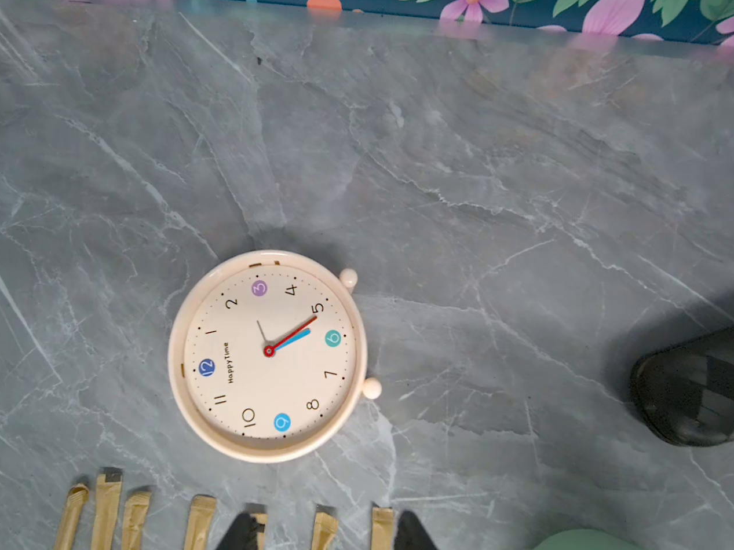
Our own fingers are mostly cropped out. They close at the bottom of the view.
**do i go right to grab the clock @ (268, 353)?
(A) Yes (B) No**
B

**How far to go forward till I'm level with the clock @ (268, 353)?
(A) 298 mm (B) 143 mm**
B

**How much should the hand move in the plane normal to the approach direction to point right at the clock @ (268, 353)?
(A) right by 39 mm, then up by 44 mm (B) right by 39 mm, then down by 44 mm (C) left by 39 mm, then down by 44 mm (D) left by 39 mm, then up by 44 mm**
C

